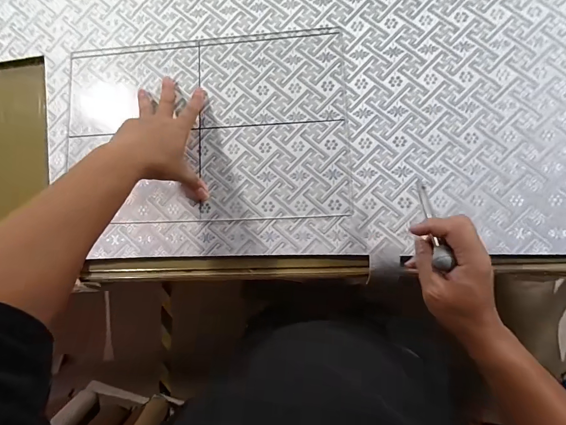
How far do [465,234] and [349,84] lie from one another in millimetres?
258

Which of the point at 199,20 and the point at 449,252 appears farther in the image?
the point at 199,20

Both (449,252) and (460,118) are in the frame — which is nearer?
(449,252)

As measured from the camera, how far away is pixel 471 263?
0.319 metres

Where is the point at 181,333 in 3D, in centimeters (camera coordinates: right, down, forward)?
(-43.0, 51.1, 139.6)

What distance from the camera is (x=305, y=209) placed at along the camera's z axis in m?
0.455

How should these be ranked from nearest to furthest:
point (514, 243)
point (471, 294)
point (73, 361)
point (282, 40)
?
point (471, 294), point (514, 243), point (282, 40), point (73, 361)

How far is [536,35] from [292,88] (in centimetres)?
32.7

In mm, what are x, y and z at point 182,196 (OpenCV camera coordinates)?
(-147, -24, 480)

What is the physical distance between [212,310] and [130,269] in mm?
924

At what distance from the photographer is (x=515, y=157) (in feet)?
1.405

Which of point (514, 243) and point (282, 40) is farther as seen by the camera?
point (282, 40)

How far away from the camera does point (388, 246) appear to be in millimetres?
434

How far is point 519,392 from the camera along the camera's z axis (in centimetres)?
32.4

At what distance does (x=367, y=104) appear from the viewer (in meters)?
0.454

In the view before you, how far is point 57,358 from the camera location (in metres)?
1.362

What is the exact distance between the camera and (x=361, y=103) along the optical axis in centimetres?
45.6

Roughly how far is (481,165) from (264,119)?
0.298 m

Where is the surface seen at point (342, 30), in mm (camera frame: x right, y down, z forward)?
(84, -257, 466)

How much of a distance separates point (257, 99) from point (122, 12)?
262 millimetres

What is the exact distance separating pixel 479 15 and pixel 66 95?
614 mm

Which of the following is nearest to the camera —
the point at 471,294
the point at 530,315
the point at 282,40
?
the point at 471,294

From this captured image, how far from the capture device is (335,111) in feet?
1.506
